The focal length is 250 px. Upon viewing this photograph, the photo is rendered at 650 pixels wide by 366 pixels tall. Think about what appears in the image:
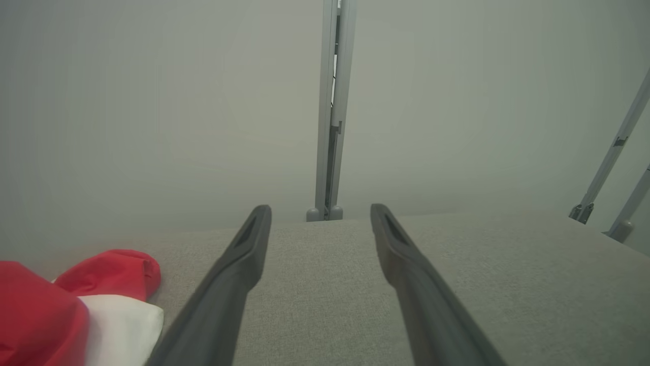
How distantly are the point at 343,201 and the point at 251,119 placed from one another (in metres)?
0.360

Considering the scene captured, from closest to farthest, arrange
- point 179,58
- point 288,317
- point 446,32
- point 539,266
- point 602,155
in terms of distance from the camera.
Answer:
point 288,317 < point 539,266 < point 179,58 < point 446,32 < point 602,155

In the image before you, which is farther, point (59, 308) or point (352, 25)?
point (352, 25)

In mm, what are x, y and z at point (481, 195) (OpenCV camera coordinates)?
(545, 4, 861)

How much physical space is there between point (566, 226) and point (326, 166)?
57.5 cm

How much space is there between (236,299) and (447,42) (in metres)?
0.763

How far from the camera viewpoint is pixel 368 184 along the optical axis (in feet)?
2.535

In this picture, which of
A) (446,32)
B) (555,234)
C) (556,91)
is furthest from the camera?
(556,91)

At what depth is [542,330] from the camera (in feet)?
0.890

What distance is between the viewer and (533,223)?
0.515 m

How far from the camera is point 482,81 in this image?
67.7 cm

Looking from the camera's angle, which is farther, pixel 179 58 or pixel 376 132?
pixel 376 132

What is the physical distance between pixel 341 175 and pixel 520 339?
55.3 cm

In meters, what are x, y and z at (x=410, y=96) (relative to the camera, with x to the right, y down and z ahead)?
(0.231, -0.262, 0.667)

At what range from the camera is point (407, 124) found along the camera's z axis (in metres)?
0.700

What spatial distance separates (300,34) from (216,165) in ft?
1.240

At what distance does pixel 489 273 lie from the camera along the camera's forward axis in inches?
13.88

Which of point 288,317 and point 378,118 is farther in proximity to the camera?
point 378,118

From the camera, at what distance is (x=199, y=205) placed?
2.280 feet

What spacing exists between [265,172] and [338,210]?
0.845ft

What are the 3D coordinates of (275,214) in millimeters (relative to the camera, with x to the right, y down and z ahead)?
(-146, 60, 751)

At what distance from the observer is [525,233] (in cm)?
47.3

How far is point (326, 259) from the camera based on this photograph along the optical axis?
14.50 inches
